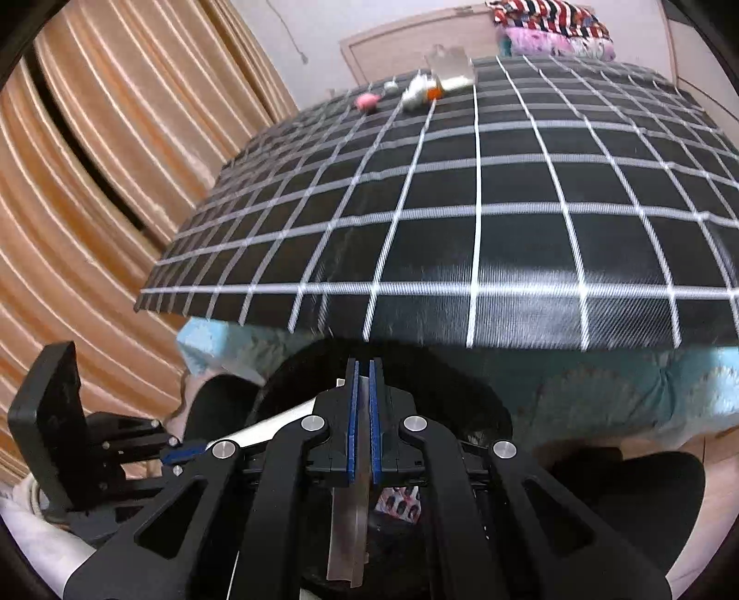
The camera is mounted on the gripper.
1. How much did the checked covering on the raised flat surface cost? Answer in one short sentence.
The photo doesn't show its price, so I can't tell.
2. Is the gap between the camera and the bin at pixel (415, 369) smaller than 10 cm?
no
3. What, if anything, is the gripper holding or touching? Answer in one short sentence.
It appears to be holding a thin, silvery-grey strip between its fingers.
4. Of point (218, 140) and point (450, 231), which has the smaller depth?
point (450, 231)
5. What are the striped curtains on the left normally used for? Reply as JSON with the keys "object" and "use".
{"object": "curtains", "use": "covering a window to block light and give privacy"}
